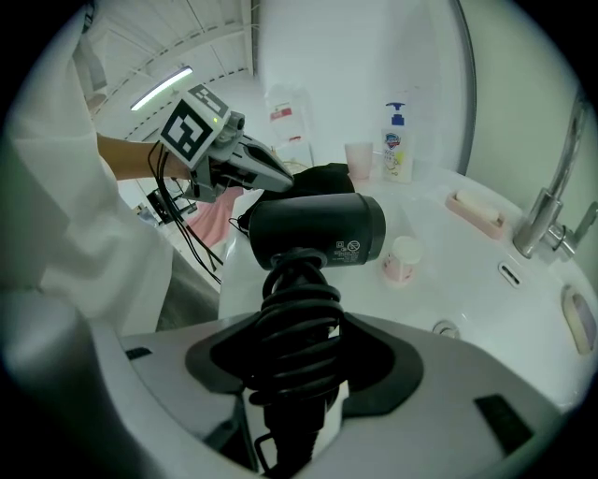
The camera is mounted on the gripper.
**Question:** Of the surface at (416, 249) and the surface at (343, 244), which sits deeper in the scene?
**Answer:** surface at (416, 249)

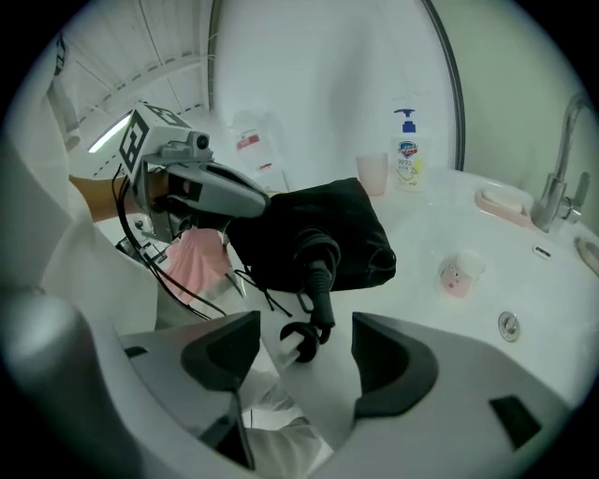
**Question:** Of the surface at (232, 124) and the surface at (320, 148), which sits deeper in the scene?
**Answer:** surface at (232, 124)

